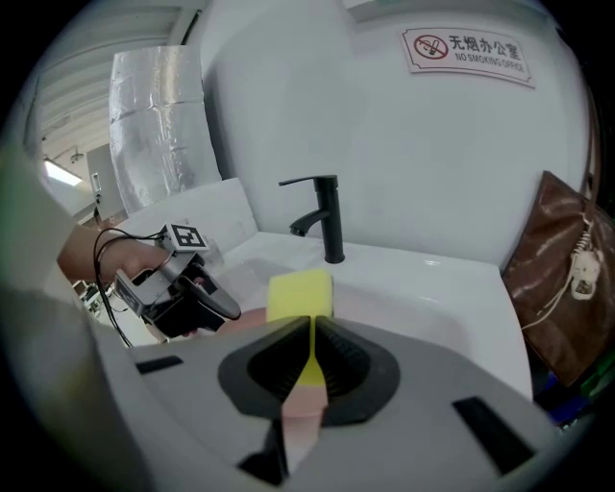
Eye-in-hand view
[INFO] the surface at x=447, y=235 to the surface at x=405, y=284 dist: 14.5 centimeters.
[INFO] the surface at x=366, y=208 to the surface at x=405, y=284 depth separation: 9.7 centimeters.
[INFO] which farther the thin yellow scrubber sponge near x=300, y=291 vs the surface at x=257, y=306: The surface at x=257, y=306.
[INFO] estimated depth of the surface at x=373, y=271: 26.8 centimeters.
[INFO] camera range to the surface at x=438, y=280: 20.7 centimeters.
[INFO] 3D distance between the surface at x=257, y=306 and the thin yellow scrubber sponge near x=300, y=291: 32.1 centimeters.
